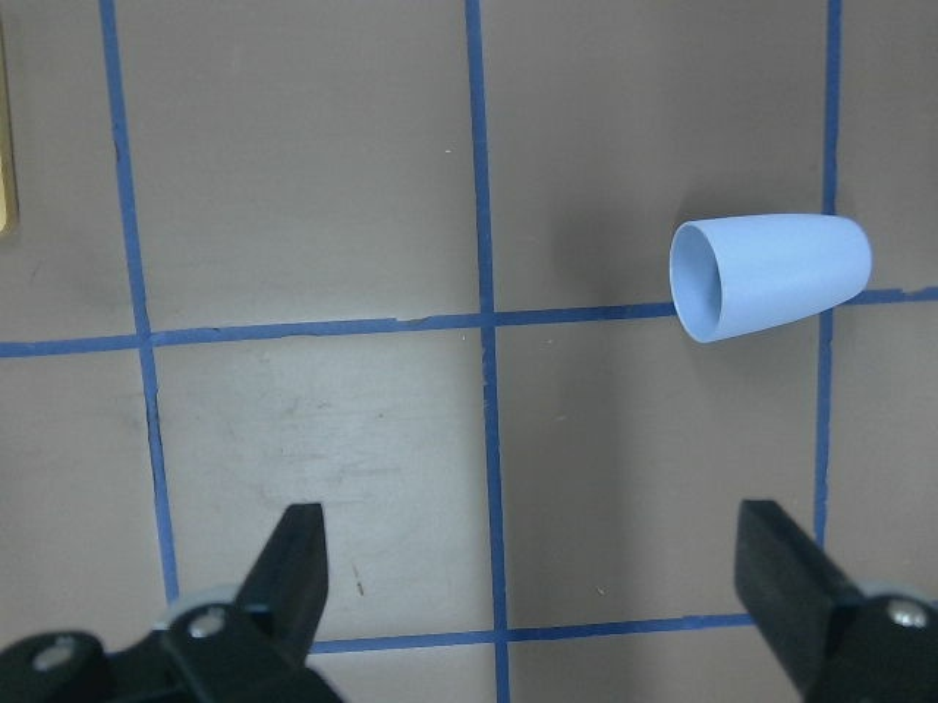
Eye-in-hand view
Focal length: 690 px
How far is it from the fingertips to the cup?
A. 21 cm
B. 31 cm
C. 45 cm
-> B
